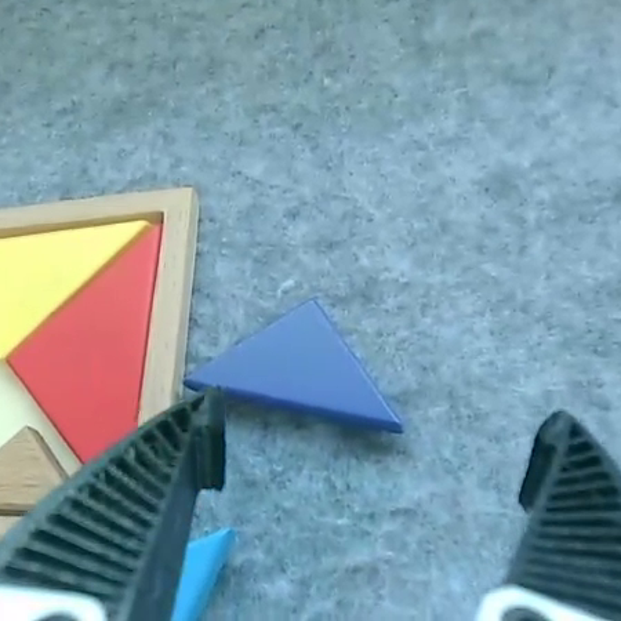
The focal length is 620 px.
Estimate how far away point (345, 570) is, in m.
0.161
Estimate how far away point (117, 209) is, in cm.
22.1
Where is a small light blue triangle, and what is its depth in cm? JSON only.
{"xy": [200, 566], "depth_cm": 16.1}
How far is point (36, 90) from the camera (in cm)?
27.7
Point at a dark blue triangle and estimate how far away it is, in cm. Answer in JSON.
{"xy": [297, 365], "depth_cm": 17.9}
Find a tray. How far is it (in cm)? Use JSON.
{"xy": [43, 210], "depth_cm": 22.9}
